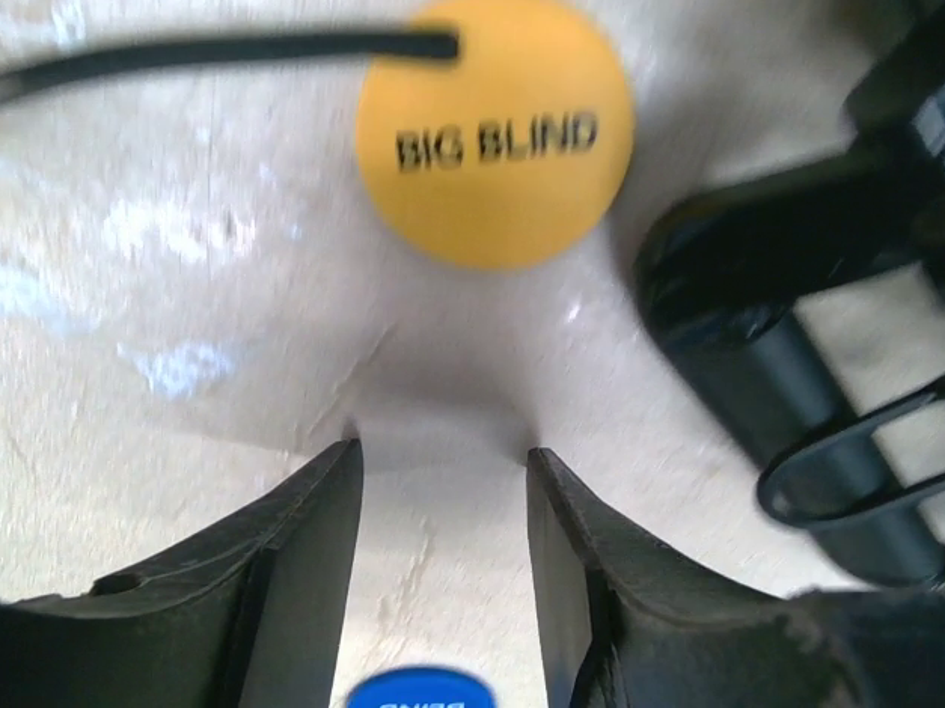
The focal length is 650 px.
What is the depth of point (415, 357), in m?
0.138
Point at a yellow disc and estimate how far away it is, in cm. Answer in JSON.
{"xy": [496, 134], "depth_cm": 11.1}
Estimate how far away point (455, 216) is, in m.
0.119
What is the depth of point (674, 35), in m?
0.107
